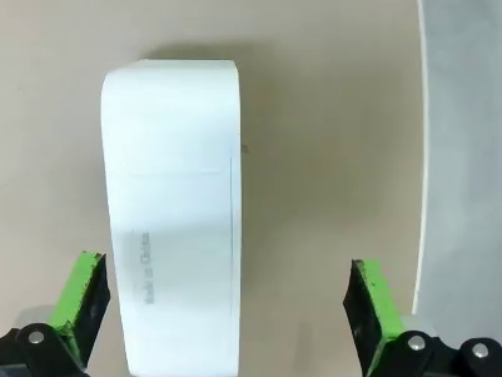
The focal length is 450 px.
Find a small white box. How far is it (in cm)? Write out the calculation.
Pixel: (174, 206)
Edge pixels: (110, 220), (240, 220)
Apparent span = 240 - 110 = 130 px
True span ~ 4.5 cm
Distance from the camera = focal length * true span / apparent span = 450 * 4.5 / 130 = 15.6 cm
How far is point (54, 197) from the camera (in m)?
0.229
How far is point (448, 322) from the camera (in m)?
1.231
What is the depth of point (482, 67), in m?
1.053
